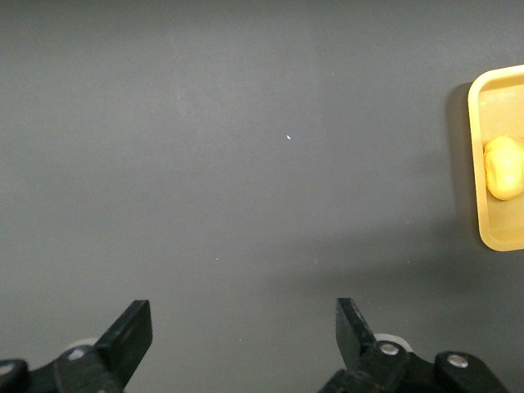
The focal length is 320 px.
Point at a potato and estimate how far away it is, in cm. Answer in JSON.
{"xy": [506, 168], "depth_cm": 43.4}
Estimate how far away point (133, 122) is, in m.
0.495
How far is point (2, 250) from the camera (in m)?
0.530
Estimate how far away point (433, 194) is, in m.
0.491
